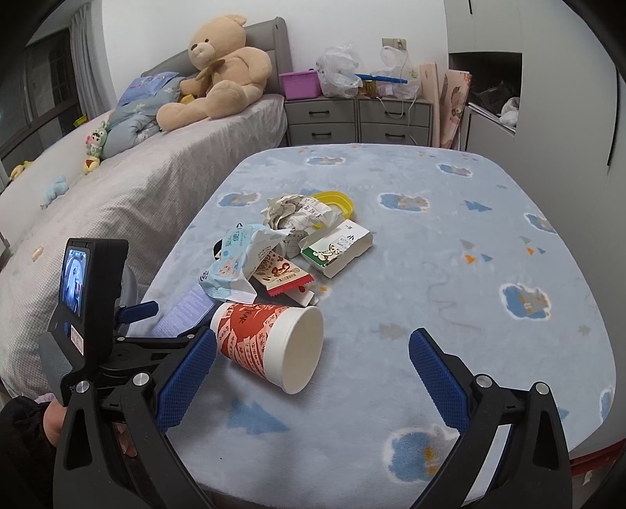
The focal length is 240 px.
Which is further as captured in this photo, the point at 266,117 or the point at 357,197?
the point at 266,117

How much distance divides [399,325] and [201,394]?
0.205m

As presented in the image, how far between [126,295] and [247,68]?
144.3 cm

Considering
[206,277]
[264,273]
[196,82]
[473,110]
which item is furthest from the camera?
[196,82]

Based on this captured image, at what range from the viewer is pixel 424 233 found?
308mm

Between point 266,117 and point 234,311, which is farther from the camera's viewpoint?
point 266,117

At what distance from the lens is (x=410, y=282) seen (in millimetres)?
255

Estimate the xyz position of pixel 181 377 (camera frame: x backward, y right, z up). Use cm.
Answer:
(-7.3, -5.0, -4.3)

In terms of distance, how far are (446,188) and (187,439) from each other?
1.727 feet

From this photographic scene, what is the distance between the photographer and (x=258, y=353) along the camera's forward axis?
15.7cm

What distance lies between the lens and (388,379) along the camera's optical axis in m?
0.185

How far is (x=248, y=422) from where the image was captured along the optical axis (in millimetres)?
168

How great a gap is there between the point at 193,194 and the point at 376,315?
707 mm

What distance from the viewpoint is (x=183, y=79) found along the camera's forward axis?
117.4cm

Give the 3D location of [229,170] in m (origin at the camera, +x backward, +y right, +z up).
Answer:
(-0.874, -0.336, 0.366)

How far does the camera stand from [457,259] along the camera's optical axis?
268 millimetres

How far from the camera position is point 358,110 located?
1235mm

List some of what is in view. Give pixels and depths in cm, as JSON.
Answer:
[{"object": "red wrapper", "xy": [282, 276], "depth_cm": 23.5}, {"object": "paper cup", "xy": [270, 341], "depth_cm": 15.6}, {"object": "snack bag", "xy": [243, 262], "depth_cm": 20.6}, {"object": "yellow lid", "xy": [340, 202], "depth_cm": 36.6}, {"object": "purple box", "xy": [184, 309], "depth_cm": 22.1}]
